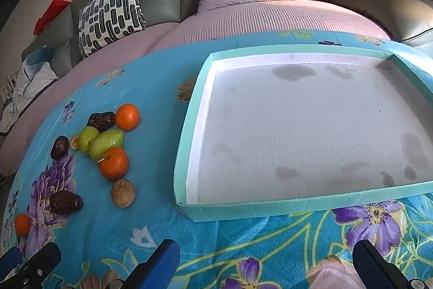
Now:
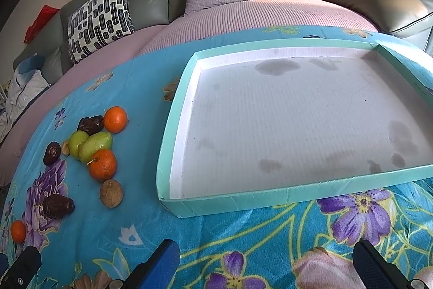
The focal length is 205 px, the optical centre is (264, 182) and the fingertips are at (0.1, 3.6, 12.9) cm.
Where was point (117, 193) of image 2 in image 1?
[129, 193]
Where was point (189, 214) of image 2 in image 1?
[205, 219]
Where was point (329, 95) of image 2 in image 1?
[345, 105]
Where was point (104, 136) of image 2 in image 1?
[116, 133]
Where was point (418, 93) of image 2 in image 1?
[430, 105]
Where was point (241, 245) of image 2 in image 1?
[257, 251]
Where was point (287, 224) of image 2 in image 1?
[303, 232]
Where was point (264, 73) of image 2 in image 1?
[280, 77]
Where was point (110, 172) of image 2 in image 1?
[122, 171]
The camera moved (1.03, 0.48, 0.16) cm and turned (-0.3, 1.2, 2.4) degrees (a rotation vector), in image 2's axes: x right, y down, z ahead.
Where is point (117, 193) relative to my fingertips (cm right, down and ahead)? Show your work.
Same point in image 1: (129, 193)
Lens distortion: too large to triangulate
Depth: about 15.1 cm
Right of the camera: about -13.5 cm
Down from the camera: about 1.0 cm
Offset = (right, down, depth) - fingertips = (-13.5, 1.0, 15.1) - (0.1, 3.6, 12.9) = (-13.6, -2.6, 2.2) cm
Between the fingers? no
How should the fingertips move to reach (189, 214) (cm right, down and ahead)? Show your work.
Same point in image 1: (205, 219)
Lens distortion: too large to triangulate
Depth: about 14.1 cm
Right of the camera: about -5.5 cm
Down from the camera: about 2.3 cm
Offset = (right, down, depth) - fingertips = (-5.5, 2.3, 14.1) - (0.1, 3.6, 12.9) = (-5.6, -1.3, 1.2) cm
Between the fingers? no
